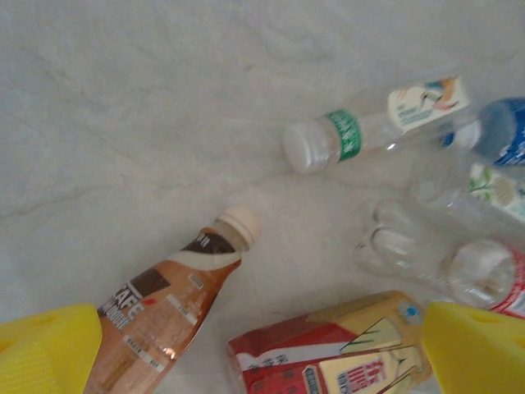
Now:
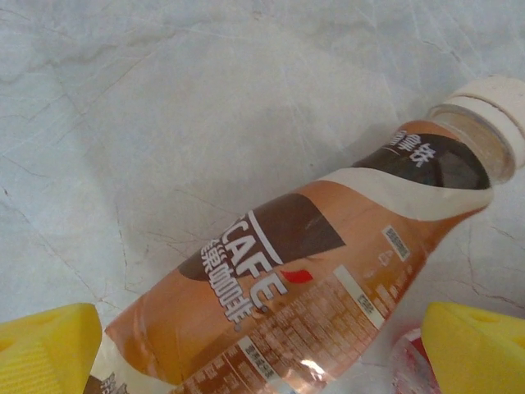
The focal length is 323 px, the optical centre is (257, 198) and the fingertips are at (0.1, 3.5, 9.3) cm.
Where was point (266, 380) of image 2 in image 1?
[137, 355]
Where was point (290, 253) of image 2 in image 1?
[146, 292]
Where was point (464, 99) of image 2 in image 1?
[223, 216]
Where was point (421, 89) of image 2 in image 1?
[212, 211]
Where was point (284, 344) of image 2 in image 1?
[145, 334]
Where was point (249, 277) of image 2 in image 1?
[126, 307]
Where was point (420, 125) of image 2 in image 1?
[205, 229]
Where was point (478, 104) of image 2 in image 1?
[227, 218]
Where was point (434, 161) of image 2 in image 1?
[209, 244]
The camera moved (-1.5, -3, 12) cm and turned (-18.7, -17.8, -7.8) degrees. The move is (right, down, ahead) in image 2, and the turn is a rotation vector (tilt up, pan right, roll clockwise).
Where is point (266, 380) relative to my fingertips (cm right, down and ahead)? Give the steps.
Match in image 1: (137, 355)
Lens distortion: small
Without the rotation = (137, 355) rotated by (18.7, 17.8, 7.8) degrees = (238, 224)
Parallax in y = 224 − 380 = -156 px
Pixels from centre = 224 − 198 = 26 px
Depth = (focal length × move down − pixels from centre × move ahead) / parallax = (323 × (-3) − 26 × 12) / (-156) = (-969 − 312) / (-156) = -1281 / (-156) = 8.2 cm
Right of the camera = (x − centre x) × depth / focal length = (266 − 257) × 8.2 / 323 = 0.2 cm
Down from the camera = (y − centre y) × depth / focal length = (380 − 198) × 8.2 / 323 = 4.6 cm
From the fingertips = (right, down, depth) − fingertips = (0.2, 4.6, 8.2) − (0.1, 3.5, 9.3) = (0.1, 1.1, -1.1) cm
Between the fingers? yes
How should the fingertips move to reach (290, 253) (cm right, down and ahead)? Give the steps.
Match in image 1: (146, 292)
Lens distortion: small
Without the rotation = (146, 292) rotated by (18.7, 17.8, 7.8) degrees = (249, 174)
Parallax in y = 174 − 253 = -79 px
Pixels from centre = 174 − 198 = -24 px
Depth = (focal length × move down − pixels from centre × move ahead) / parallax = (323 × (-3) − (-24) × 12) / (-79) = (-969 − (-288)) / (-79) = -681 / (-79) = 8.6 cm
Right of the camera = (x − centre x) × depth / focal length = (290 − 257) × 8.6 / 323 = 0.9 cm
Down from the camera = (y − centre y) × depth / focal length = (253 − 198) × 8.6 / 323 = 1.5 cm
From the fingertips = (right, down, depth) − fingertips = (0.9, 1.5, 8.6) − (0.1, 3.5, 9.3) = (0.8, -2.0, -0.7) cm
Between the fingers? no
